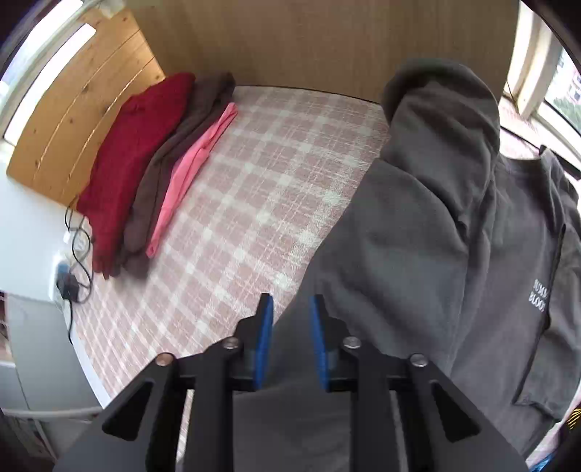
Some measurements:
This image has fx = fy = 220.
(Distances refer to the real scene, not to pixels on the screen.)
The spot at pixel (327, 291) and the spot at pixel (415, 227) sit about 67 millimetres from each other.
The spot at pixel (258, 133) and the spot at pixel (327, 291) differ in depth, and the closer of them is the spot at pixel (327, 291).
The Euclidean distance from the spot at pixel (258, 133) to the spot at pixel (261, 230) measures 122 millimetres.
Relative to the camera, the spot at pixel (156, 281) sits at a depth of 232 millimetres.
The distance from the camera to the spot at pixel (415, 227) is 119 millimetres.
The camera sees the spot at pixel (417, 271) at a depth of 111 millimetres.
